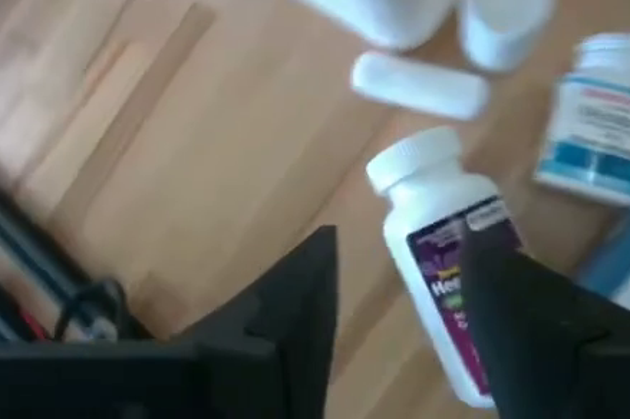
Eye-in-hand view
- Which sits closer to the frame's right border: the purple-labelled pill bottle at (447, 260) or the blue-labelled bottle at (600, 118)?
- the blue-labelled bottle
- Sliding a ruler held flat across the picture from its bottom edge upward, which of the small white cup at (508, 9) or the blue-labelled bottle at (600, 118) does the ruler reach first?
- the blue-labelled bottle
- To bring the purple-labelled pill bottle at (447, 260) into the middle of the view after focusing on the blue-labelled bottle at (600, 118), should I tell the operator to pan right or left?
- left
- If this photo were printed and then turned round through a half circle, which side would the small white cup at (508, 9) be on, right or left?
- left
